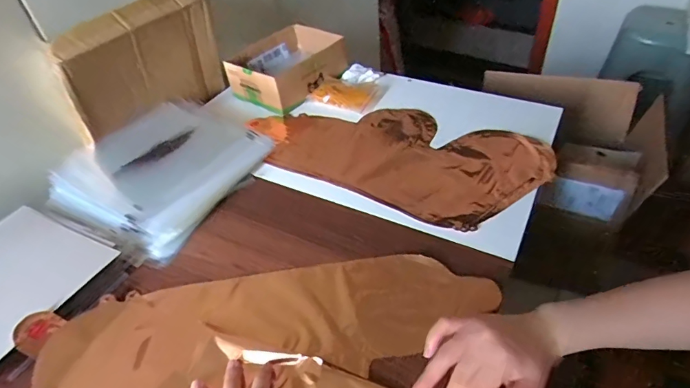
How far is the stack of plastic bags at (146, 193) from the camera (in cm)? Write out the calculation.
Edge pixels: (45, 205), (273, 145)
Actual span ~ 33.4 cm
Span in the image = sqrt((273 - 45)**2 + (205 - 145)**2) = 236 px
Focal length ~ 430 px
Depth = focal length * actual span / span in the image = 430 * 33.4 / 236 = 60.9 cm
